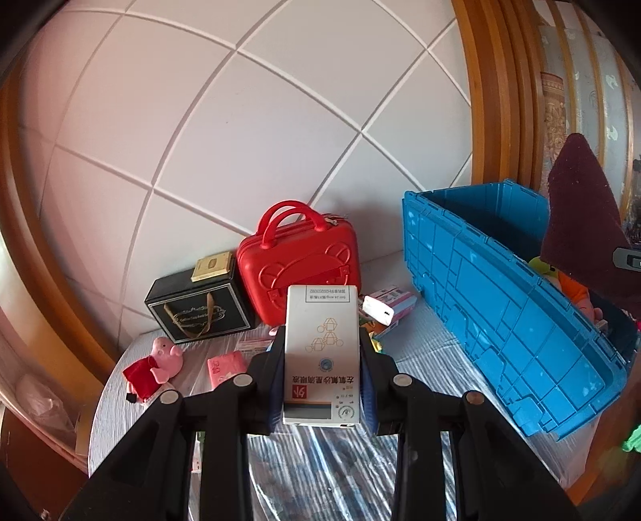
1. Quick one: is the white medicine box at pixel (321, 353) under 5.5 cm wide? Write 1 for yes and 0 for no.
1
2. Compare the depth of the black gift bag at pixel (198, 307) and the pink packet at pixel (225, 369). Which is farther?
The black gift bag.
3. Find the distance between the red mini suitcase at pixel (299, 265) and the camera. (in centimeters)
Approximately 56.4 cm.
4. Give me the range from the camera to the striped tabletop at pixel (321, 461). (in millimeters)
Approximately 356 mm.
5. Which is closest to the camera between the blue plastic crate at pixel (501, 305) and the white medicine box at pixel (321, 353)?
The white medicine box.
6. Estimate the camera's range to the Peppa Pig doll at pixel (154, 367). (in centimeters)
Approximately 48.7 cm.
